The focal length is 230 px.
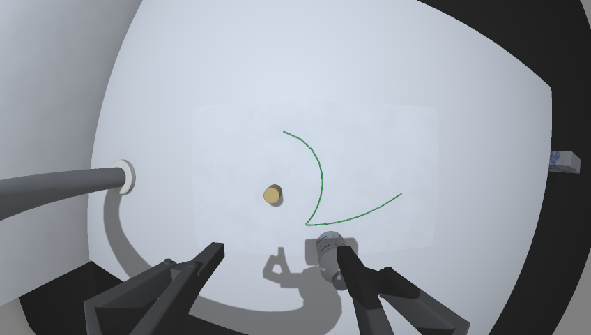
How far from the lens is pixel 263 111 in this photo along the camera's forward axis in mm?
489

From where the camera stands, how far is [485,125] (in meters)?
0.474

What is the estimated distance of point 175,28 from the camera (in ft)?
1.600

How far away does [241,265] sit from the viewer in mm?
504

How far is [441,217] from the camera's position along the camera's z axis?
48.7cm

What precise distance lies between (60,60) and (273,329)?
857 mm

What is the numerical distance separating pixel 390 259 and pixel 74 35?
944 mm

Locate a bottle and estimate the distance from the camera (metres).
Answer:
[329,258], 0.370 metres

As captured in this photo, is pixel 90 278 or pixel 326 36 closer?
pixel 326 36

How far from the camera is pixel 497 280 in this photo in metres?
0.488

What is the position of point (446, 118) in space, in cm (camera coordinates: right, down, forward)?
(36.6, -11.7, 47.8)

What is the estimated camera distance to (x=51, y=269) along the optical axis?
0.351 metres

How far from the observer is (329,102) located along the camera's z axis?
485 millimetres

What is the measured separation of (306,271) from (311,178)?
215 mm

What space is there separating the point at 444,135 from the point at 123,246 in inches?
35.40

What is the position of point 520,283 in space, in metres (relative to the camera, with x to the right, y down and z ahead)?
(2.172, 1.111, 1.299)

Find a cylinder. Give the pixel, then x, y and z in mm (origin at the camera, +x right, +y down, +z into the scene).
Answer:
(272,194), at (-42, 50, 436)

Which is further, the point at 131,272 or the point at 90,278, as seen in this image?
the point at 90,278

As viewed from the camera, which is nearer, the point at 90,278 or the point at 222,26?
the point at 222,26
